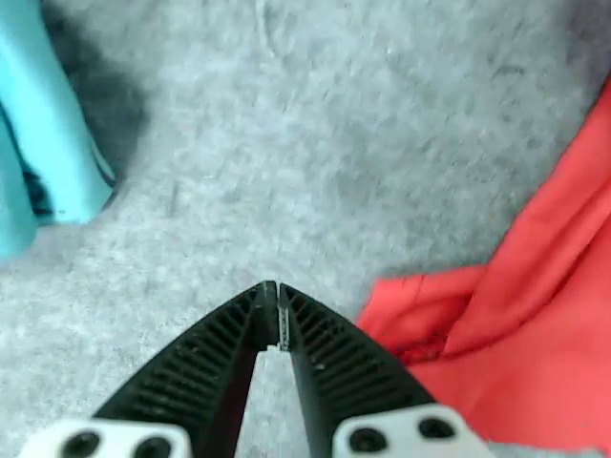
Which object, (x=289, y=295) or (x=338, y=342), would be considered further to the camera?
(x=289, y=295)

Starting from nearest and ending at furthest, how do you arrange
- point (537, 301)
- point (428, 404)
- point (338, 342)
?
point (428, 404), point (338, 342), point (537, 301)

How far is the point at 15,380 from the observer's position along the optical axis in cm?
18.8

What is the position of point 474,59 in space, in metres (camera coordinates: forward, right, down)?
(0.166, 0.069, -0.062)

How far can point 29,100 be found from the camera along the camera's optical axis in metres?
0.127

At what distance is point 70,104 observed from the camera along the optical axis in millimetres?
132

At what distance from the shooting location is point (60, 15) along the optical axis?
155 millimetres

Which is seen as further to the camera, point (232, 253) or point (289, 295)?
point (232, 253)

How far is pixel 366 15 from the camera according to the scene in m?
0.160

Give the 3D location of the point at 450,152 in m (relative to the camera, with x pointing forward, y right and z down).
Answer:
(0.175, 0.063, -0.029)

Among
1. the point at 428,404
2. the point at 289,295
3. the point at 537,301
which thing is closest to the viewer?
the point at 428,404

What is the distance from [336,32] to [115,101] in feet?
0.282

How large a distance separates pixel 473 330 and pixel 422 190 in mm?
61

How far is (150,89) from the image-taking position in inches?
6.41

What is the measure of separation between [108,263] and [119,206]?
25 millimetres

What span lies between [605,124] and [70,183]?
0.658ft

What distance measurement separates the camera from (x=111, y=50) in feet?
0.521

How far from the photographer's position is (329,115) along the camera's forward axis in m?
0.168

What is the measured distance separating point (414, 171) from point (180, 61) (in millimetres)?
100

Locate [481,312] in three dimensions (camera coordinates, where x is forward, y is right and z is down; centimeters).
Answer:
(17.7, 7.6, 3.6)

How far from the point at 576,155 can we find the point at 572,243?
37 mm

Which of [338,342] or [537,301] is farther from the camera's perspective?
[537,301]

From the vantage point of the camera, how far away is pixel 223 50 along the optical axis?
0.161 m
